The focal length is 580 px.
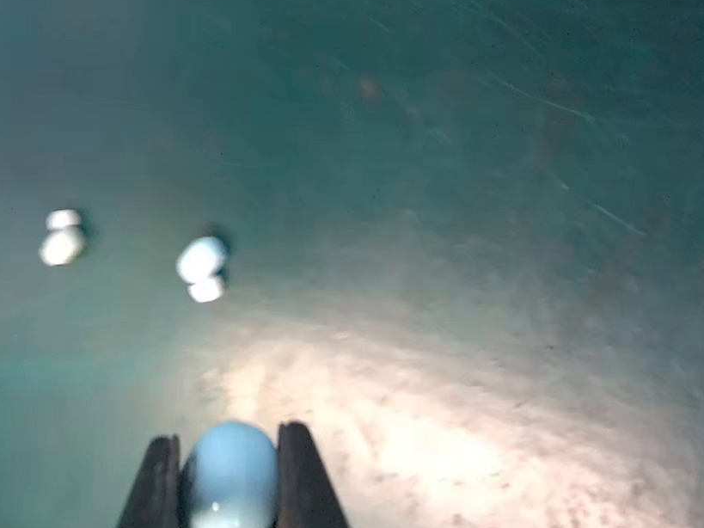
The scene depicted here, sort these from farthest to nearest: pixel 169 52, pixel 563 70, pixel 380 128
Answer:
pixel 169 52 > pixel 380 128 > pixel 563 70

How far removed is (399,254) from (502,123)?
0.059 meters

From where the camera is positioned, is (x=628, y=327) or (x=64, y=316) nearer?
(x=628, y=327)

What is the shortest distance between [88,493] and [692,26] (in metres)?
0.324

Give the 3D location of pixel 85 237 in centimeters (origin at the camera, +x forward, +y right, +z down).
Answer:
(28.9, -14.2, -1.1)

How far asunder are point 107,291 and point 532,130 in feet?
0.684

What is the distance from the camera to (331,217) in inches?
9.67

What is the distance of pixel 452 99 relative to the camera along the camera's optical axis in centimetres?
22.4

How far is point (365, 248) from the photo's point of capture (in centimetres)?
24.4

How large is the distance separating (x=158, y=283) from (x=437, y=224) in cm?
13.4

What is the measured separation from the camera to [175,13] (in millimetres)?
252

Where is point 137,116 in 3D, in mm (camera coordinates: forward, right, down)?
(268, -107, -68)

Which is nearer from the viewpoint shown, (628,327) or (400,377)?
(628,327)

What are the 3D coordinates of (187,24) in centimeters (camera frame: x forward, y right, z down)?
(25.1, -7.6, -10.5)

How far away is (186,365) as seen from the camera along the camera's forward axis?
0.917 ft

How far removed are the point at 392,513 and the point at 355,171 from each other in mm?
125

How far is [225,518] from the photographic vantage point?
0.293 ft

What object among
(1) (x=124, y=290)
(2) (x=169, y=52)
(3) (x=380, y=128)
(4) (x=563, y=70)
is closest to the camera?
(4) (x=563, y=70)

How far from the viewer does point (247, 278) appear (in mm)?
262

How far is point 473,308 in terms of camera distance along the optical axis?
23.5 cm

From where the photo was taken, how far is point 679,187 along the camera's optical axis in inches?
8.28

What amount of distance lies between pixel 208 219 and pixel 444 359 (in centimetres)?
11.2

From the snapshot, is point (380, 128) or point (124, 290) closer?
point (380, 128)
